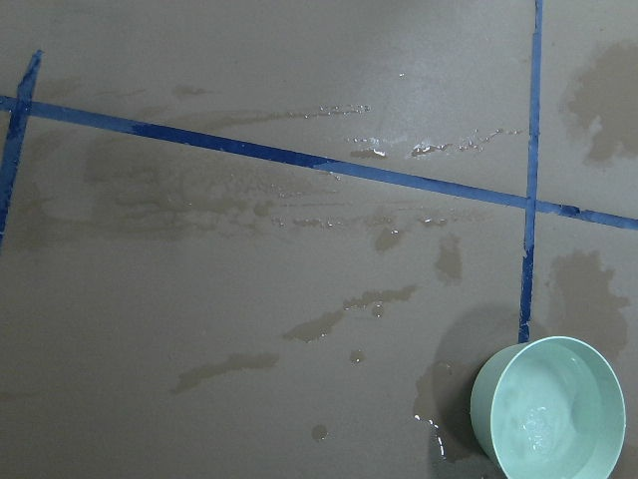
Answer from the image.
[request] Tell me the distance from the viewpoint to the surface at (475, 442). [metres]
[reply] 0.37
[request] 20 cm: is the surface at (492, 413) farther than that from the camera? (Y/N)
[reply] Y
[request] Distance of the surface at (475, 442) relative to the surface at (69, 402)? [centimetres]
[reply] 30
